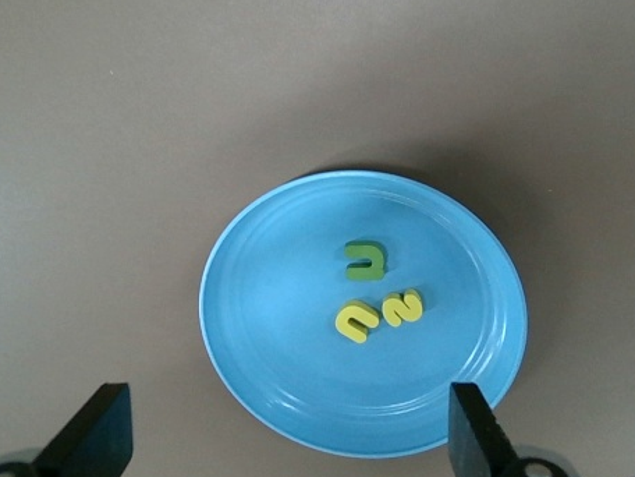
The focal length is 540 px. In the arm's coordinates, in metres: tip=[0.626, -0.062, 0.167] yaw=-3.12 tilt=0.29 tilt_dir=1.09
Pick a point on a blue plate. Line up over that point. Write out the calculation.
Blue plate: at (369, 399)
Spot straight below the gripper: (347, 201)
Error right in the image ≈ 0.014 m
Error up in the image ≈ -0.139 m
Image right, in the arm's axes = (cos(yaw), sin(yaw)) = (cos(-3.12), sin(-3.12)) = (-1.000, -0.022)
Image up, in the arm's axes = (-sin(yaw), cos(yaw)) = (0.022, -1.000)
Move = error right × image right + error up × image up = 0.014 × (-1.000, -0.022) + (-0.139) × (0.022, -1.000) = (-0.017, 0.139) m
Target = tip + move = (0.626, -0.062) + (-0.017, 0.139) = (0.609, 0.077) m
Length of the move = √((-0.017)² + 0.139²) = 0.140 m
Lined up before the move (within 0.02 m)? 0.140 ≥ 0.02, so no
